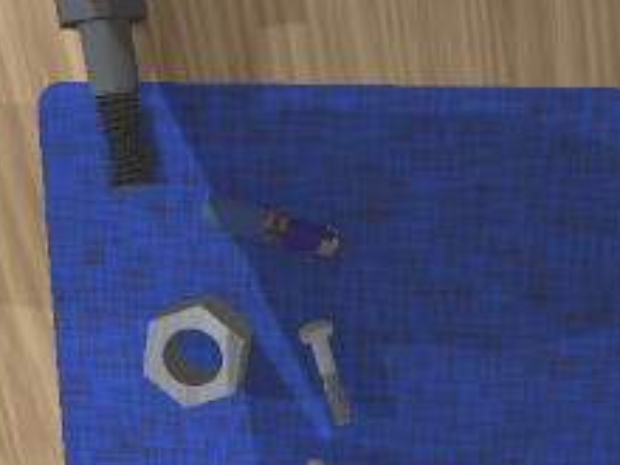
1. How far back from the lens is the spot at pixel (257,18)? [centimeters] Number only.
23.9
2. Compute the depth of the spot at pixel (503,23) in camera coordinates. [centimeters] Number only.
23.0
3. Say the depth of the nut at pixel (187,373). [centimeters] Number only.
25.4
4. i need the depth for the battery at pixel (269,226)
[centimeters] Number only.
23.9
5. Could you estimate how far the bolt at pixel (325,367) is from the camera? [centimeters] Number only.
24.7
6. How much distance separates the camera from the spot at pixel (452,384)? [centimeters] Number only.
25.2
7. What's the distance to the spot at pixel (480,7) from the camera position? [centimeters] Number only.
23.0
